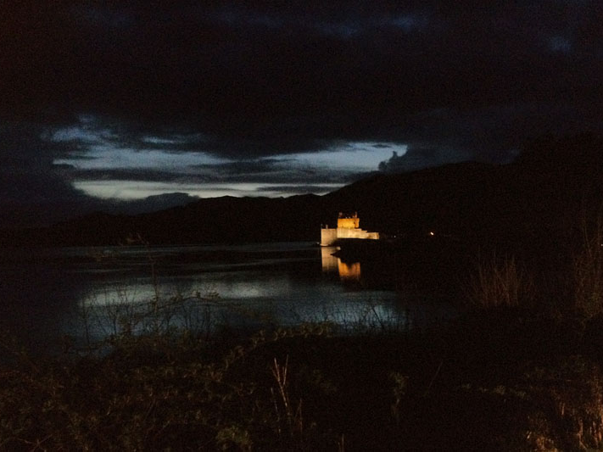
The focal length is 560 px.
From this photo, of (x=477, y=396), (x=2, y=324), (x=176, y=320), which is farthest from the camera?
(x=2, y=324)

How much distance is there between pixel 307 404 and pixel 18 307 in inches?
1263

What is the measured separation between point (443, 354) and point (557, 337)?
1.88 m

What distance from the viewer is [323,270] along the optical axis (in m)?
55.3

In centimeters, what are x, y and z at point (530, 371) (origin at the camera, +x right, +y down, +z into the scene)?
(281, 179, 677)

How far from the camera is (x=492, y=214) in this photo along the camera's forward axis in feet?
244

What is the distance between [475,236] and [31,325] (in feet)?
175

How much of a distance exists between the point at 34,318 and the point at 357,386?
25.2m

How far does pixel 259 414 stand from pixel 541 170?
63.7 m

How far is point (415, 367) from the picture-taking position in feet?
24.4

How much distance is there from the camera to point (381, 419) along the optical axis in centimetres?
543

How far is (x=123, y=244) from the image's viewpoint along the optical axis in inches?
275

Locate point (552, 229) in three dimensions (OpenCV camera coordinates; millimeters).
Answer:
(19102, 263, 41894)

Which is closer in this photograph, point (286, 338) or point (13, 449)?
point (13, 449)

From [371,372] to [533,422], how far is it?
91.2 inches

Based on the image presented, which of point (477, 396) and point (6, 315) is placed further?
point (6, 315)

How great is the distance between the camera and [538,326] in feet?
29.9

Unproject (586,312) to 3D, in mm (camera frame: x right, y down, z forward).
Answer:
(4820, 1464, 9300)

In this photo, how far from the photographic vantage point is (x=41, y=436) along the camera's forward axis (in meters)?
4.88

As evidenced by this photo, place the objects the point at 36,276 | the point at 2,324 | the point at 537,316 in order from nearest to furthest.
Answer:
the point at 537,316 < the point at 2,324 < the point at 36,276

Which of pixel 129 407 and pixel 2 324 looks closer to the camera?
pixel 129 407

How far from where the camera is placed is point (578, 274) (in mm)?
10200

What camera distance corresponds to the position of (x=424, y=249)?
6590cm
